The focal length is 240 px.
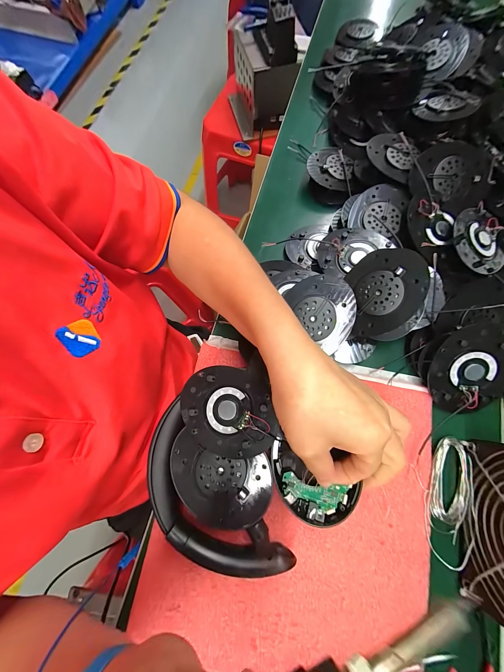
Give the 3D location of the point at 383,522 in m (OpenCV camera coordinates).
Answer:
(0.114, 0.161, 0.210)

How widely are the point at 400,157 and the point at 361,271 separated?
0.500 ft

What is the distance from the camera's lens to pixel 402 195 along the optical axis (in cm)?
26.9

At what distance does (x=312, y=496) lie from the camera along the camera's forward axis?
0.668 ft

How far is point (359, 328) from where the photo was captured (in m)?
0.240

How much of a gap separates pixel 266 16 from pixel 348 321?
75.1 cm

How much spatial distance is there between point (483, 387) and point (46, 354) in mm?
353

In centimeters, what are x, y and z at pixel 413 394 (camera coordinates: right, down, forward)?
(15.7, 5.7, 23.8)

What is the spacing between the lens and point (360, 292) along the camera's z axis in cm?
23.8

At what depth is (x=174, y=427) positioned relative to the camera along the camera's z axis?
0.212 metres

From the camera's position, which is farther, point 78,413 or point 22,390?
point 78,413

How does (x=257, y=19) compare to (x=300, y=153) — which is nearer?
(x=300, y=153)

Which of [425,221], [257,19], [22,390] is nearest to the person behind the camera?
[22,390]

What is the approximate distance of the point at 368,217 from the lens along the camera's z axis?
0.267 meters

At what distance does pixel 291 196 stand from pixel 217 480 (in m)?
0.344

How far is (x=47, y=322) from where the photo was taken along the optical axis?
158 millimetres

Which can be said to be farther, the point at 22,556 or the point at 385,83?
the point at 385,83

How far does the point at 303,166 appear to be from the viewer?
0.332 meters

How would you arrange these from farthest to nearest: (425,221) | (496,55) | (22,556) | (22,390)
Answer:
(496,55), (425,221), (22,556), (22,390)

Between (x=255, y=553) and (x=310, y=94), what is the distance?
1.852ft

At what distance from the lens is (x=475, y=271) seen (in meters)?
0.247

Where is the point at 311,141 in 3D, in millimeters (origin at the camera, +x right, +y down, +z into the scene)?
(82, -268, 335)

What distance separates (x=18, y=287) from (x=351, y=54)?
0.530 metres
